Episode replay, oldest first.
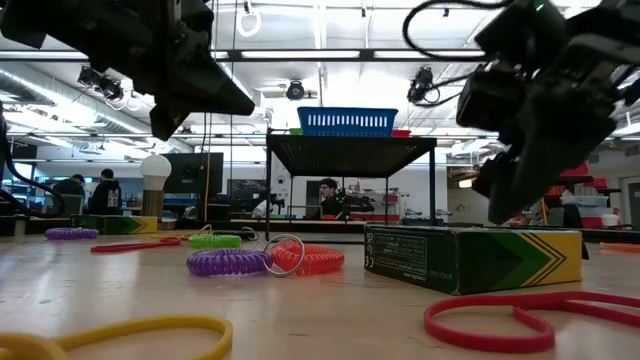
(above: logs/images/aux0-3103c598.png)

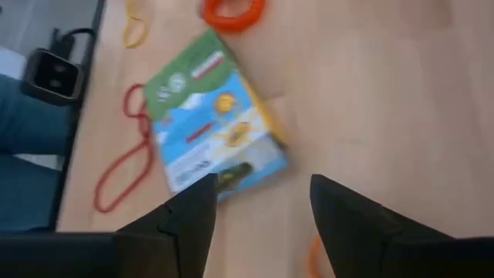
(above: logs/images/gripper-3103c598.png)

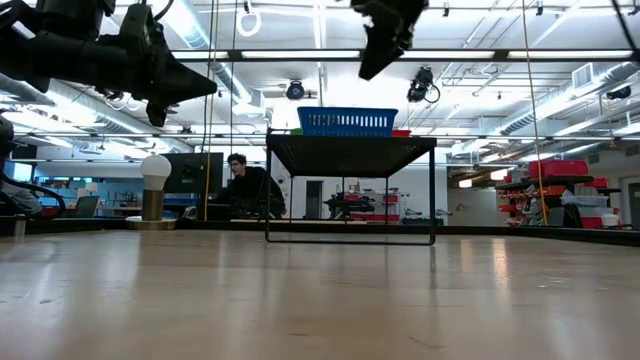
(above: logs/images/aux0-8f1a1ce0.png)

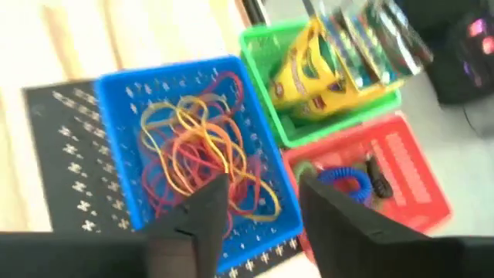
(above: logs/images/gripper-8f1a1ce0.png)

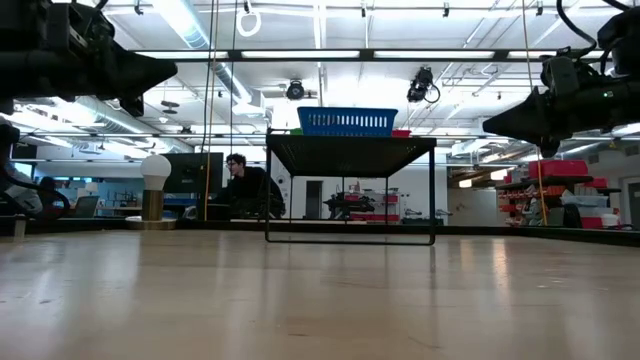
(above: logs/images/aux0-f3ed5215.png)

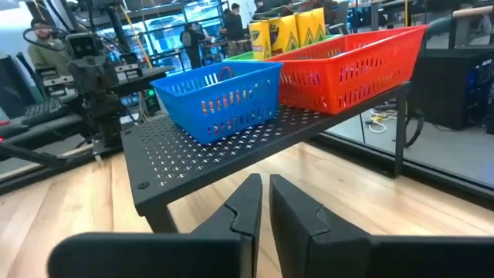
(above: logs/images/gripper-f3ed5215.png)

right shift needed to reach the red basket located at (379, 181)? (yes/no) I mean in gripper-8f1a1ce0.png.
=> Yes
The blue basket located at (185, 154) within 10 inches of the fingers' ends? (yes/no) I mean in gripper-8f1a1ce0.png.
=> Yes
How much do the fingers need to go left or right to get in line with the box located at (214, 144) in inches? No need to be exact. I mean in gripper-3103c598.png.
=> Left 1 inch
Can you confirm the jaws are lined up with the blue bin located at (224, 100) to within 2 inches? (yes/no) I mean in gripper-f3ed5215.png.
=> Yes
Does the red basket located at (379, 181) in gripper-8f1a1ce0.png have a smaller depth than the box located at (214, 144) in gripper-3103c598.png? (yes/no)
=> No
